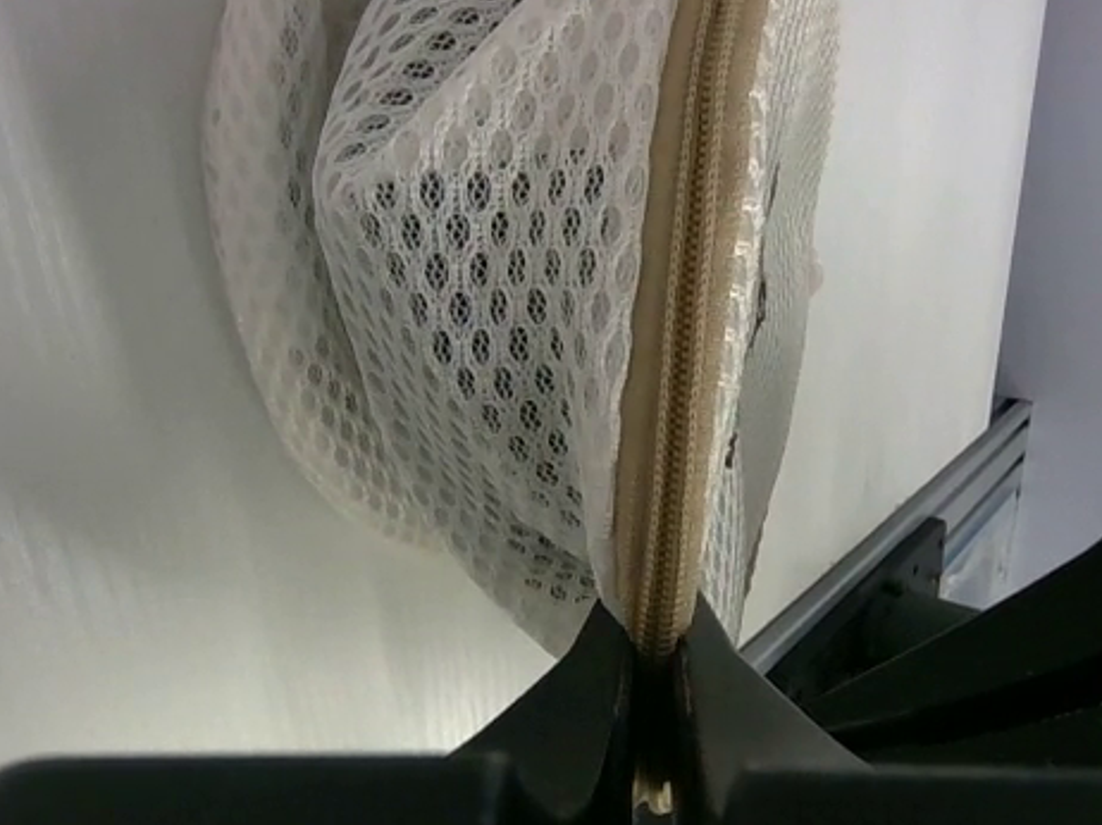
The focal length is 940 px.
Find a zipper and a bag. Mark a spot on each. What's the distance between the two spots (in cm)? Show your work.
Zipper: at (702, 132), depth ≈ 11.0 cm
Bag: at (516, 149), depth ≈ 12.7 cm
Gap in the image plane ≈ 2.5 cm
Depth gap = 12.7 - 11.0 = 1.7 cm
Straight-line distance = √(gap in the image plane² + depth gap²) = √(2.5² + 1.7²) = 3.0 cm
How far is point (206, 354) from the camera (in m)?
0.165
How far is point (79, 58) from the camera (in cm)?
13.8
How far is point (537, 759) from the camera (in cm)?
7.9
